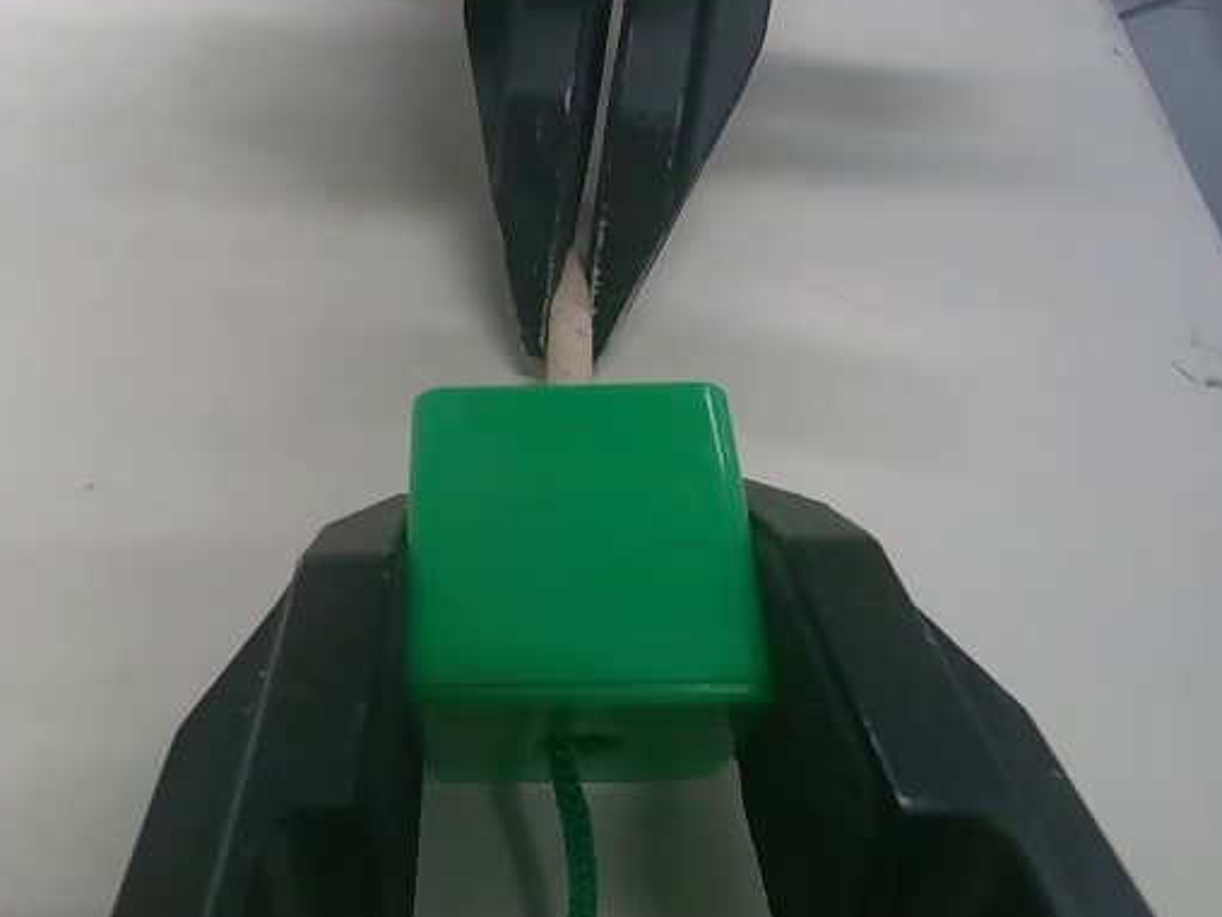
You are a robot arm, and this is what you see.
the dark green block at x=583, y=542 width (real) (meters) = 0.027
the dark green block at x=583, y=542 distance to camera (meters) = 0.076
